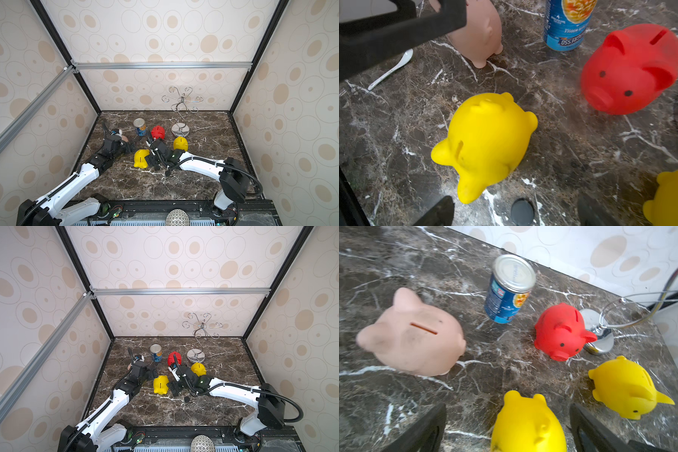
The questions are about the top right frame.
forward distance from the gripper tips along the gripper's axis to the loose black plug at x=522, y=213 - 6.6 cm
L/R of the white spoon at x=392, y=68 w.r.t. gripper - left
the white spoon at x=392, y=68 vertical displacement from TCP boresight, wrist camera - up: 5.1 cm
the loose black plug at x=522, y=213 vertical offset from gripper line, tool frame - down: 11.2 cm
the loose black plug at x=522, y=213 lateral offset from jaws - right: 1.0 cm
